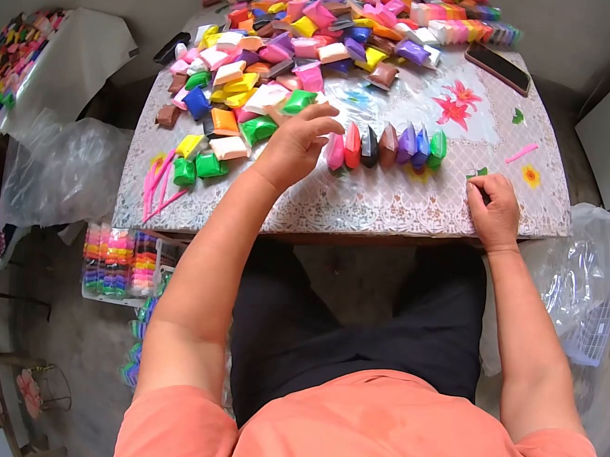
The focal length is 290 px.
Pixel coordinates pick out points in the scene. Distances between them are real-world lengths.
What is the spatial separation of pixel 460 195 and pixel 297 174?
26.9 centimetres

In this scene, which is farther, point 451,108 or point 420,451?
point 451,108

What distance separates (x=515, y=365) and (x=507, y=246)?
18.4 cm

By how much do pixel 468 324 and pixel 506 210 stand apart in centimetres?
21.5

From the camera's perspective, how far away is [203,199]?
1.537 feet

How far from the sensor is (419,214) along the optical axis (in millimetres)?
415

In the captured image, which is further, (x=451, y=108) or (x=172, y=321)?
(x=451, y=108)

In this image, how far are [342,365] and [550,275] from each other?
622mm

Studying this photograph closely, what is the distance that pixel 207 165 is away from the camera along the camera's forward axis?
1.510 feet

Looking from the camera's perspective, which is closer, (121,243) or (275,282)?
(275,282)

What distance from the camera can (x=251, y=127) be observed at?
46.6cm

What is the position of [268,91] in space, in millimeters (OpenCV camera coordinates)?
(-69, -239, 458)

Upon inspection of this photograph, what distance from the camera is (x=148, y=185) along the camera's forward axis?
0.50 metres

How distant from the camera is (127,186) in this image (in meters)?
0.51

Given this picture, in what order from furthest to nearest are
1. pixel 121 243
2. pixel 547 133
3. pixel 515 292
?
pixel 121 243 > pixel 547 133 > pixel 515 292

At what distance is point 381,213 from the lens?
423mm

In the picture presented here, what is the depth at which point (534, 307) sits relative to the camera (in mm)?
272

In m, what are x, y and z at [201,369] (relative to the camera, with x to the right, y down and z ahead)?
(-0.104, 0.135, 0.239)

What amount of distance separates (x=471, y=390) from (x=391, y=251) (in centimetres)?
64.5

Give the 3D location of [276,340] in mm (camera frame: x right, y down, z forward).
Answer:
(-51, 192, 465)

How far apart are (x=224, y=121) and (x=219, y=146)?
56 millimetres

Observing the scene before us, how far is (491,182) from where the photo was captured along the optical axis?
1.191 feet

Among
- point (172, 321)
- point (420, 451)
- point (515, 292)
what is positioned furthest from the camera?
point (515, 292)
